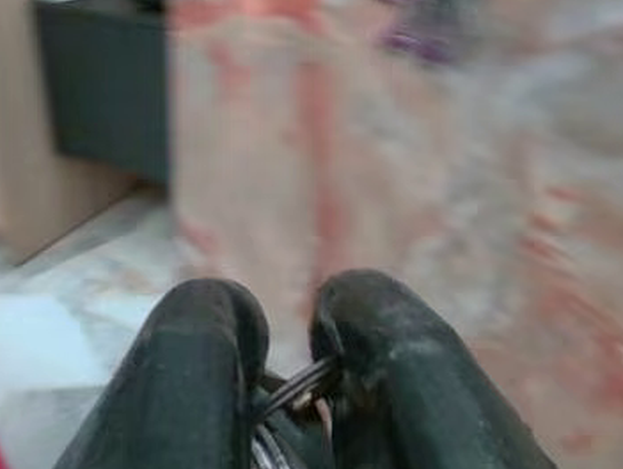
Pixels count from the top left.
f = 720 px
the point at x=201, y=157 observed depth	56.2 centimetres
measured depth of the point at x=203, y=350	6.9 centimetres
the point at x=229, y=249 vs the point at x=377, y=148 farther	the point at x=229, y=249
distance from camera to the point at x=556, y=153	45.3 centimetres
